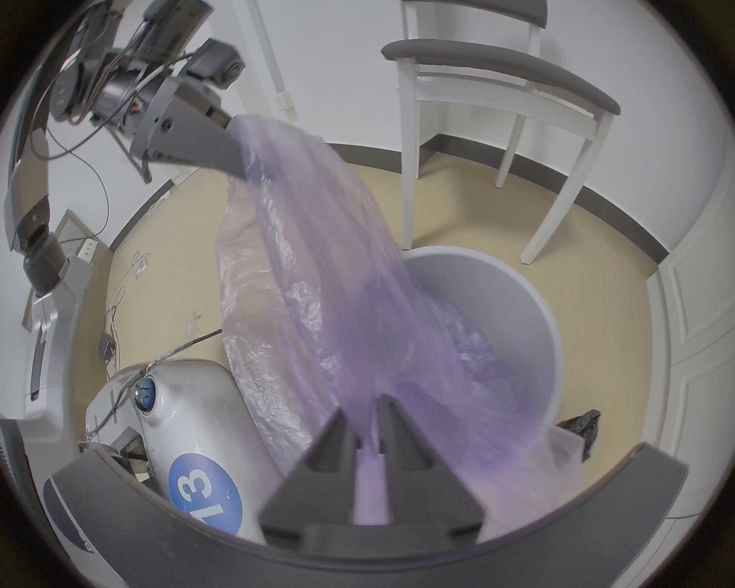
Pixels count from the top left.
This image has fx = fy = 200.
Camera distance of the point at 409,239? About 0.479 m.
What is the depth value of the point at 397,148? About 0.624 m.
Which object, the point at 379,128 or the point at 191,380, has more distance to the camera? The point at 379,128.
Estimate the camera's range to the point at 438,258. About 0.212 m.
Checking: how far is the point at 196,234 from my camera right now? About 0.758 m.
